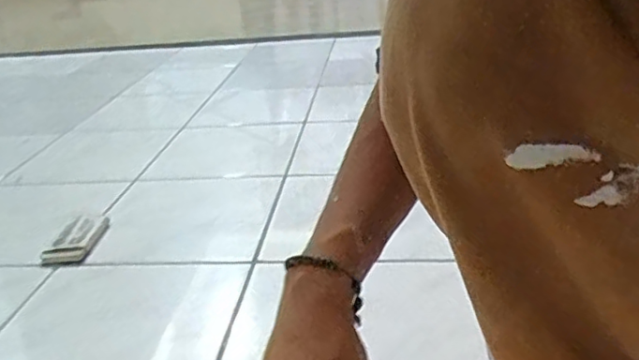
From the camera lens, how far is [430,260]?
0.80m

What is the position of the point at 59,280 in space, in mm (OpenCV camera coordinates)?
(-375, 145, 858)

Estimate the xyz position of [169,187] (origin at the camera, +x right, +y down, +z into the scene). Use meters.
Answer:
(-0.285, 0.015, 1.129)

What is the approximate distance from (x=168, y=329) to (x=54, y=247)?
0.31 meters

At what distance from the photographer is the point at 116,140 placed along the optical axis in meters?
1.40

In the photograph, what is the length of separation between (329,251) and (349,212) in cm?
3.3

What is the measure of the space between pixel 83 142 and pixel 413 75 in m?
1.33

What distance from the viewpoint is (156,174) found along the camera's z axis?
1188 millimetres

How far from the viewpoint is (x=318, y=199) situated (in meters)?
1.05

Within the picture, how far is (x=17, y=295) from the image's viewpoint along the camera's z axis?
83.5cm

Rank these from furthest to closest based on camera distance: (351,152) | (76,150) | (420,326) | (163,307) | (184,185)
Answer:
(76,150) > (184,185) > (163,307) > (420,326) > (351,152)

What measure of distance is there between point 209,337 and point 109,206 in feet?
1.42

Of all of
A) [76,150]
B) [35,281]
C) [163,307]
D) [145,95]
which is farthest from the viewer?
[145,95]

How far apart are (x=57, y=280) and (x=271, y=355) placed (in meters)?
0.59

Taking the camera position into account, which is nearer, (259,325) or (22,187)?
(259,325)

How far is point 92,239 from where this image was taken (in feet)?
3.08

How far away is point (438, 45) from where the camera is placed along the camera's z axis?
210 millimetres

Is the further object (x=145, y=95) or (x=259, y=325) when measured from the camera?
(x=145, y=95)

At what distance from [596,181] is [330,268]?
0.22 meters

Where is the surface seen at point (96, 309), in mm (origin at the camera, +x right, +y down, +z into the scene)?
(-292, 170, 782)

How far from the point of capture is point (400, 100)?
0.767ft

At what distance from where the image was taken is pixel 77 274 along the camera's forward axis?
869mm

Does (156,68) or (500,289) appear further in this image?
(156,68)
